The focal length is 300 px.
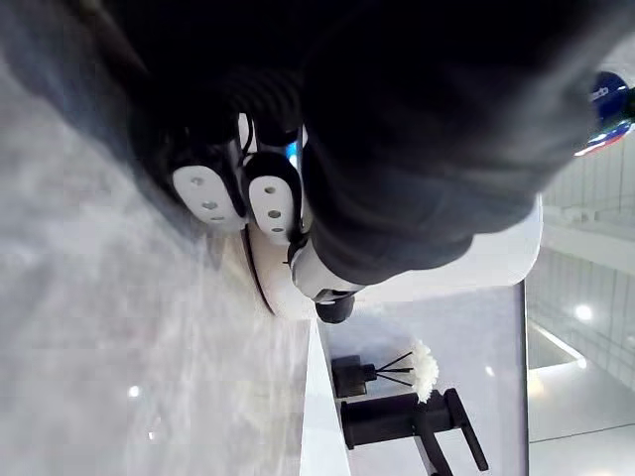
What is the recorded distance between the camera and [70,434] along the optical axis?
0.065 metres

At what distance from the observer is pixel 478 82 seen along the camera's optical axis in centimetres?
4.5

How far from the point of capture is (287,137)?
9.2 cm

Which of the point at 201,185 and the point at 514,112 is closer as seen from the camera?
the point at 514,112

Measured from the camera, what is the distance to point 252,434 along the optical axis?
156 millimetres

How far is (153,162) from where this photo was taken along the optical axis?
93 millimetres

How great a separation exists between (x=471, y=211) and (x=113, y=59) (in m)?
0.096

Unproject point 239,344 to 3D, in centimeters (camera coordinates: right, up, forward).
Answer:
(-4.1, -4.6, 14.4)

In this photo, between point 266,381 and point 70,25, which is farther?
point 266,381

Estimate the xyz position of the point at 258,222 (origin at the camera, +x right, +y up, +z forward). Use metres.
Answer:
(-0.025, 0.010, 0.114)

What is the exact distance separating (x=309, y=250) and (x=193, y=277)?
4.4 centimetres

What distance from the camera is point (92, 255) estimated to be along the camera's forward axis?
72mm

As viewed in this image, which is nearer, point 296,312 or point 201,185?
point 201,185

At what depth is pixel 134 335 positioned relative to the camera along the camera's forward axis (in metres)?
0.083

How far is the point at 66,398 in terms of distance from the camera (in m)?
0.065

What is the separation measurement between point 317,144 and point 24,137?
57 mm

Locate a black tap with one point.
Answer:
(417, 427)

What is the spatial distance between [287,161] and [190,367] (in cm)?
7.9
